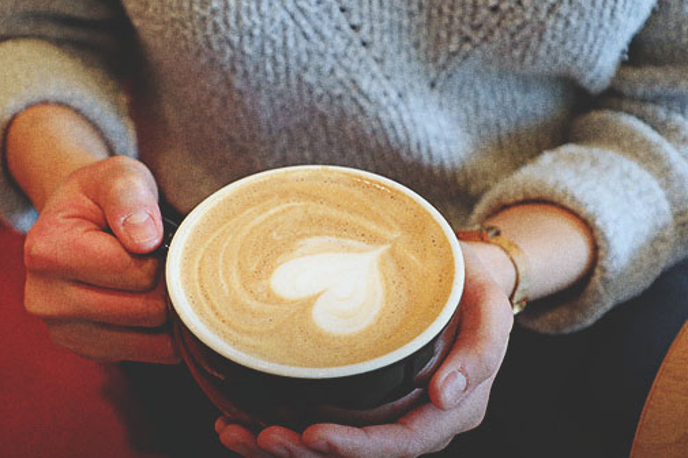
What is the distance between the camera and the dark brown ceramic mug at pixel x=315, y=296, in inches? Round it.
~13 inches
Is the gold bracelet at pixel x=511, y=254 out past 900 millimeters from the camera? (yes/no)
no
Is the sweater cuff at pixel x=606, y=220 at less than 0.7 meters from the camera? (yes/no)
yes
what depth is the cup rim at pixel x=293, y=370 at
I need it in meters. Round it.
~0.28 meters
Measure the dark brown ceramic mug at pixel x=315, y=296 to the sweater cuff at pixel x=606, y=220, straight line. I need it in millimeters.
~175 millimeters
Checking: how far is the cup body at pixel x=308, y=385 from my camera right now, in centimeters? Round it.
~28 centimeters
